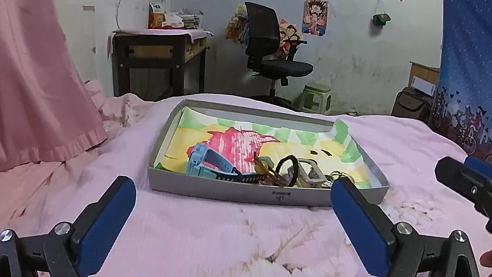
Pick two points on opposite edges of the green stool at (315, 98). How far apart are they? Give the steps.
Real span ≈ 30.9 cm
Opposite edges: (299, 96), (331, 100)
Span in the image = sqrt((331 - 299)^2 + (100 - 96)^2) = 32 px
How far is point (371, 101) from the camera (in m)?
2.361
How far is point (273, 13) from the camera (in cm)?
203.1
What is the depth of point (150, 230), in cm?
20.1
